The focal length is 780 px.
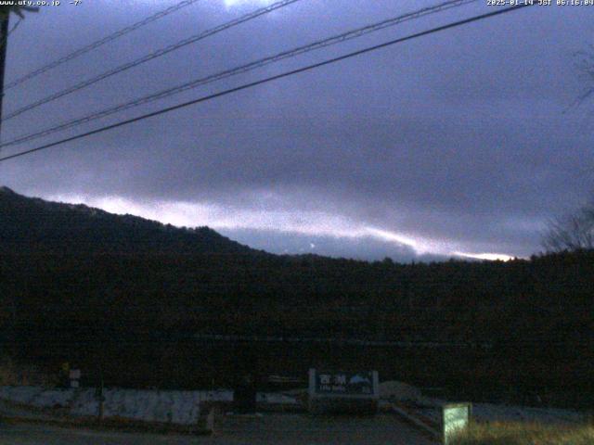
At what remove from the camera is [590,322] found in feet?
117

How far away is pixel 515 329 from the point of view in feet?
118

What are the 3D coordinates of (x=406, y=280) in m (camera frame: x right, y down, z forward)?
(5.58, 2.95, 39.78)

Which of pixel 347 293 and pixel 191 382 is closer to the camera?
pixel 191 382

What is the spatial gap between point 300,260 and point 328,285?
8.85ft

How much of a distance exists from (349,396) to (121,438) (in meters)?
9.66

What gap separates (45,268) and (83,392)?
52.2 ft

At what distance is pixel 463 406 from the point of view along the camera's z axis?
12406 mm

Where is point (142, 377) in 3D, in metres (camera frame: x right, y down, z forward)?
(-6.44, 6.47, 32.62)

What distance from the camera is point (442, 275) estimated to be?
130 ft

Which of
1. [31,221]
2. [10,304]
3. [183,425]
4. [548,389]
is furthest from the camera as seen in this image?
[31,221]

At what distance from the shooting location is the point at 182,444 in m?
17.0

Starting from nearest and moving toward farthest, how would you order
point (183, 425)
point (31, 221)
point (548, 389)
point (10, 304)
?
point (183, 425), point (548, 389), point (10, 304), point (31, 221)

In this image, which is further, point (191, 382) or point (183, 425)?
point (191, 382)

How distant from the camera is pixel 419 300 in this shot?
38688 millimetres

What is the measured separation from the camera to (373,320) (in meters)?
37.6

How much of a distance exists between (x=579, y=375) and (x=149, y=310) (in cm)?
2019

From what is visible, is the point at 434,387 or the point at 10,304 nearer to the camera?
the point at 434,387

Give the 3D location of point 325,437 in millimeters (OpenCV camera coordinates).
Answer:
(729, 5536, 20188)

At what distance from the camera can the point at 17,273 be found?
41.2m

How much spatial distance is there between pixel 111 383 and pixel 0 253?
44.5ft

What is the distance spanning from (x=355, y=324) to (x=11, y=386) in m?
16.2

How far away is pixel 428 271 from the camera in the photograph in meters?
40.3
